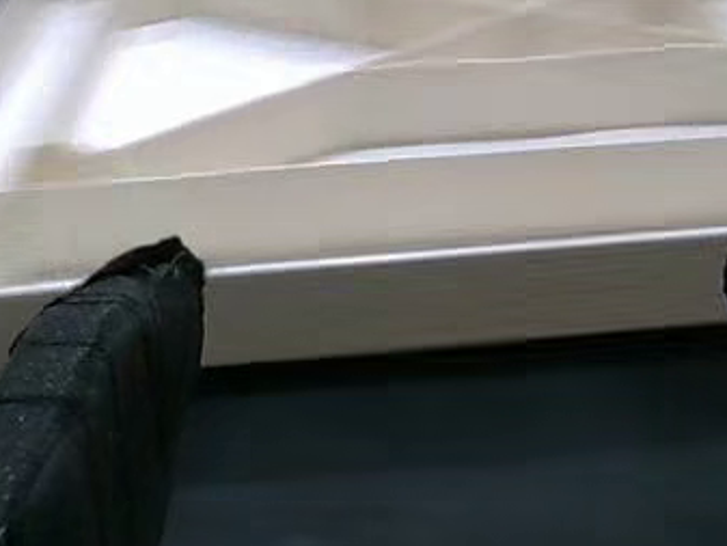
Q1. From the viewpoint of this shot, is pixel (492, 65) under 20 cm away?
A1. no

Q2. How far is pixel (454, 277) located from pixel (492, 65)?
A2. Just about 9.7 cm.

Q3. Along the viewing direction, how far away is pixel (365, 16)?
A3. Roughly 35.1 cm.

